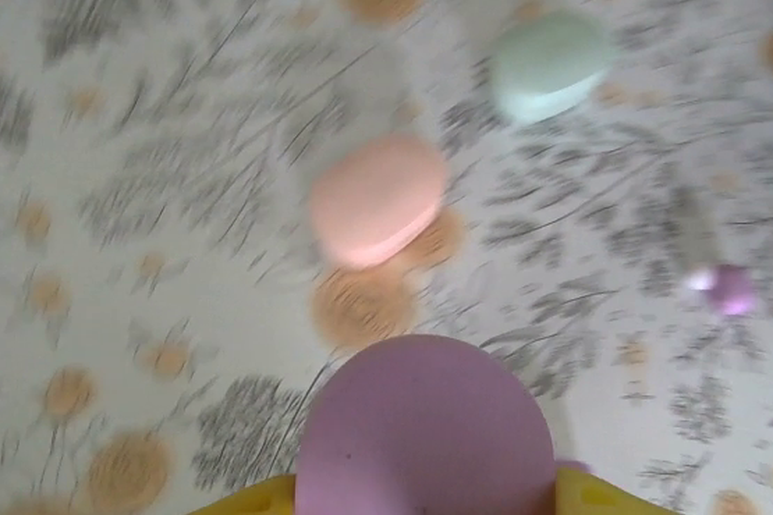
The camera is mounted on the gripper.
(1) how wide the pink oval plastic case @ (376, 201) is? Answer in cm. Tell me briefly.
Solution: Maybe 4.2 cm.
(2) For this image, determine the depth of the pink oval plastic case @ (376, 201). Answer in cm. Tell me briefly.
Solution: About 20.8 cm.
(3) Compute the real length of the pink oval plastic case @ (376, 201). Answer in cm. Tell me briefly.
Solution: Probably 5.9 cm.
